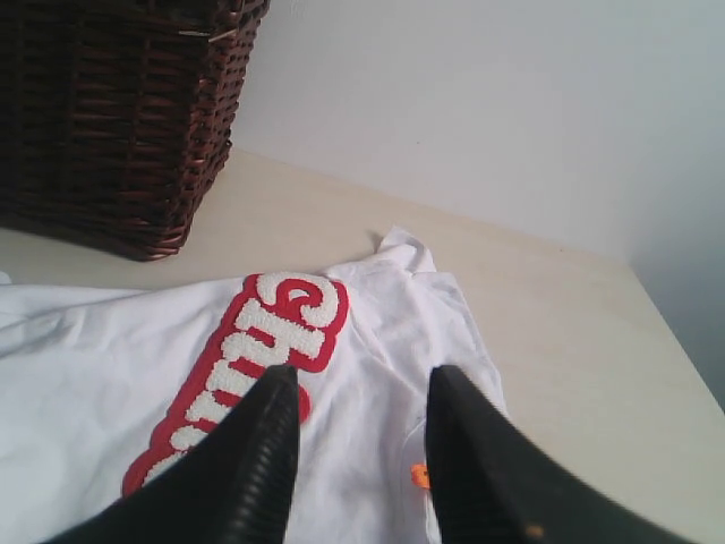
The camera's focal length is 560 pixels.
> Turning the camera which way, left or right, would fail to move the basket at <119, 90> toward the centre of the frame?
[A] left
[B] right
B
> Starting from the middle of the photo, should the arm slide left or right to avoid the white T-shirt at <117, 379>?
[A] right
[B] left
A
